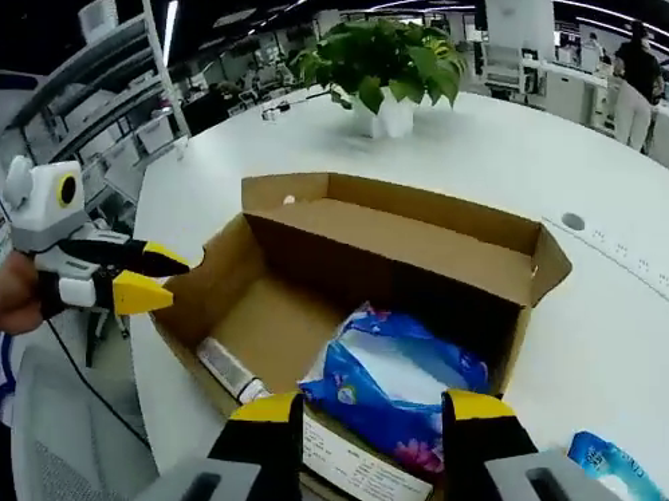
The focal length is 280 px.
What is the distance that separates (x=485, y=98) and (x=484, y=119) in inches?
11.36

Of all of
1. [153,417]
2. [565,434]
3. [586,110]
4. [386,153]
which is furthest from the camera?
[586,110]

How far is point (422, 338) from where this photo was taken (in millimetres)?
181

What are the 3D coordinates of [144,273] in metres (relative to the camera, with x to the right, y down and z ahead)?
(-0.176, 0.017, 0.216)

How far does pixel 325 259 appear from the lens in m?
0.262

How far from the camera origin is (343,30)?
42.7cm

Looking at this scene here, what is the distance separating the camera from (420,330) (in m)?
0.188

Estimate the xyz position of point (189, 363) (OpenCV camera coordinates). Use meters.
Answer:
(-0.125, 0.091, 0.202)

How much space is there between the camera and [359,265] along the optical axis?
23.5 cm

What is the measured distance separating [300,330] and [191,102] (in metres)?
2.651

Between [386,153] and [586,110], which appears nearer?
[386,153]

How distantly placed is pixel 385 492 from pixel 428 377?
3.20 inches

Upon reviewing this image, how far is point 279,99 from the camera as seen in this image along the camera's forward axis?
1420 millimetres

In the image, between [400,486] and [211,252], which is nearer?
[400,486]

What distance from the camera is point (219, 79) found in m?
4.889

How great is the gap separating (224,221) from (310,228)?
304 millimetres

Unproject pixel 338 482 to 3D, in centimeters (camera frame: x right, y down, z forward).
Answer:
(-0.3, 12.7, 11.7)

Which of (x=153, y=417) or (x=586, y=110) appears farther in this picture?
(x=586, y=110)

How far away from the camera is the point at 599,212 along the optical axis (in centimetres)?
29.2

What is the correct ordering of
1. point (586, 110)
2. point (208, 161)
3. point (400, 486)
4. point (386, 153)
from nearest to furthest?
point (400, 486)
point (386, 153)
point (208, 161)
point (586, 110)

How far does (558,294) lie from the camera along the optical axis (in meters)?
0.229

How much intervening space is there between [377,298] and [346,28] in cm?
50.2

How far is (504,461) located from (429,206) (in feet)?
1.010
